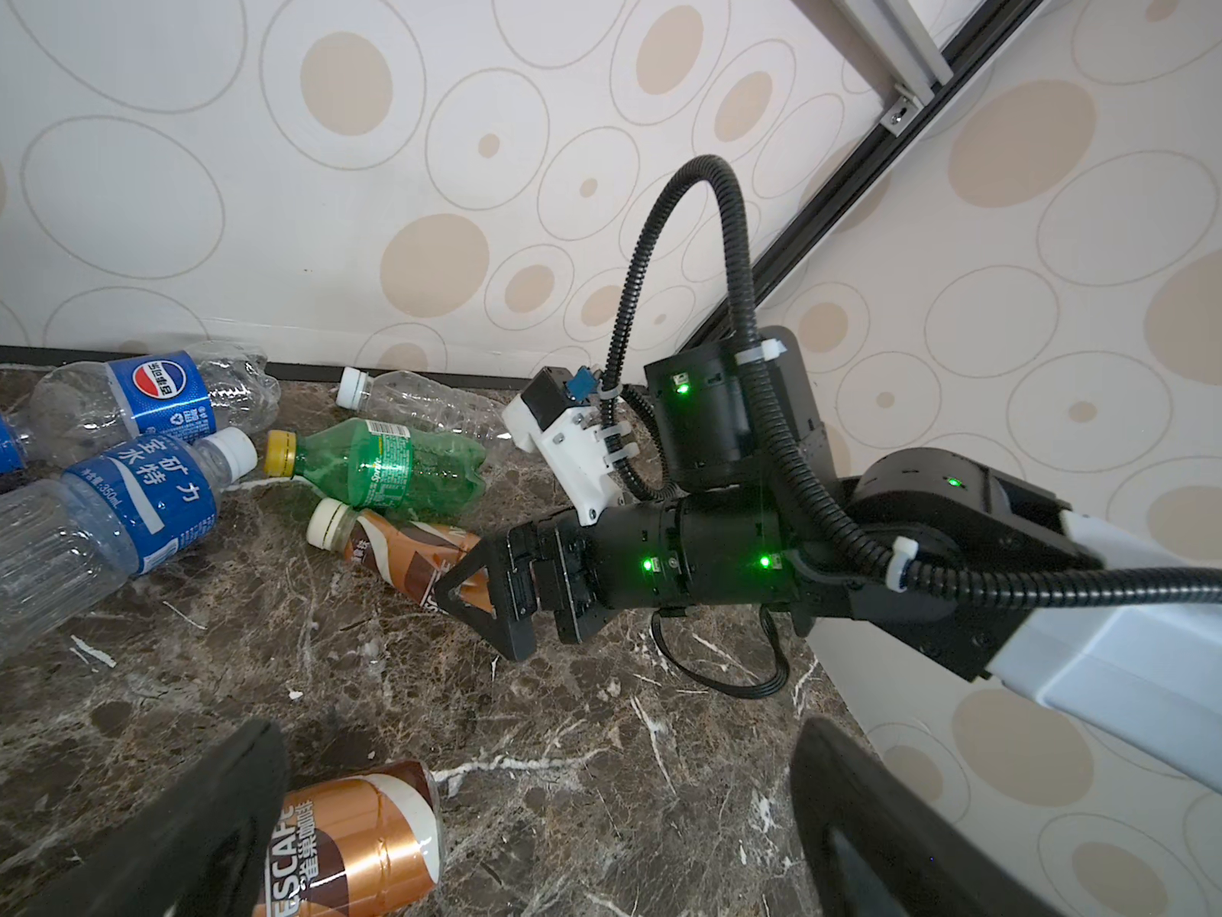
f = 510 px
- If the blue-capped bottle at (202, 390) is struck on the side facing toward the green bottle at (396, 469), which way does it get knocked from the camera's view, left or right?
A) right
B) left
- B)
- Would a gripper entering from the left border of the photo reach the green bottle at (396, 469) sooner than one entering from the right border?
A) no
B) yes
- B)
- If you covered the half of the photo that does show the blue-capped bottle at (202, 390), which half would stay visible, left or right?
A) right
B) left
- A)
